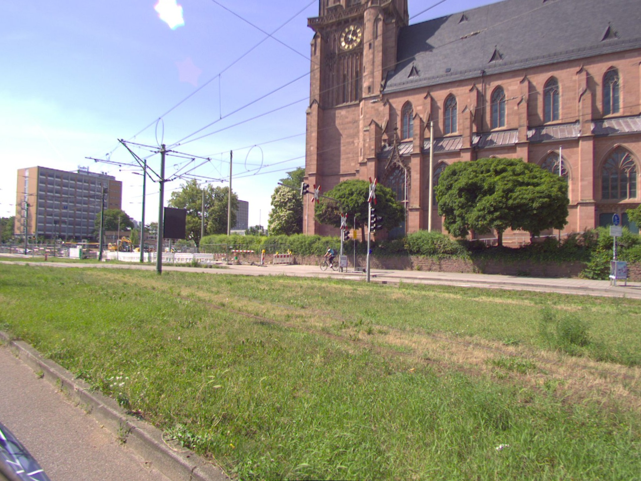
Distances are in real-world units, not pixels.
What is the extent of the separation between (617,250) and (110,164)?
28831 millimetres

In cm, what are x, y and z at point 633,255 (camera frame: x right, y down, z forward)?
(1789, 85, 2292)

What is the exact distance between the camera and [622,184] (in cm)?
3471

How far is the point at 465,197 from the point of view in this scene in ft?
88.3

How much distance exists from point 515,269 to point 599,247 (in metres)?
4.81

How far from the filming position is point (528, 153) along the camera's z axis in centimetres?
3799

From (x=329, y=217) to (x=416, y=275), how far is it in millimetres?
9349

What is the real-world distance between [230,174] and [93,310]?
142 feet

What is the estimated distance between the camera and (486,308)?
448 inches

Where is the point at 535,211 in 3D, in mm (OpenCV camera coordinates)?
(13146, -1747, 24468)

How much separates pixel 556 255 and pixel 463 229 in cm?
589

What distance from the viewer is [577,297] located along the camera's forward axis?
16402mm

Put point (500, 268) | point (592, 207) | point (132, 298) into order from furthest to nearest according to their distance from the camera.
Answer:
point (592, 207) > point (500, 268) > point (132, 298)

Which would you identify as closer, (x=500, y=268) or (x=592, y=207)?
(x=500, y=268)

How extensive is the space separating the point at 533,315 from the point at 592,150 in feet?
105

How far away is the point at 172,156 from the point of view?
23.1 meters

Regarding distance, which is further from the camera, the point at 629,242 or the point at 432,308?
the point at 629,242

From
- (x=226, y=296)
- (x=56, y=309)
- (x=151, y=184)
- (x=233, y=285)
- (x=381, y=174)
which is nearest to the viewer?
(x=56, y=309)

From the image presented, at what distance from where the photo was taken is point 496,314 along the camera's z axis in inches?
407

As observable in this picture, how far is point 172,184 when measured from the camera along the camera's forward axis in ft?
75.9

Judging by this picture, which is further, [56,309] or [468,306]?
[468,306]

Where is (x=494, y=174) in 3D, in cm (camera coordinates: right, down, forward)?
(1213, -446, 2783)

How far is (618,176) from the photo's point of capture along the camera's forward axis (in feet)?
114
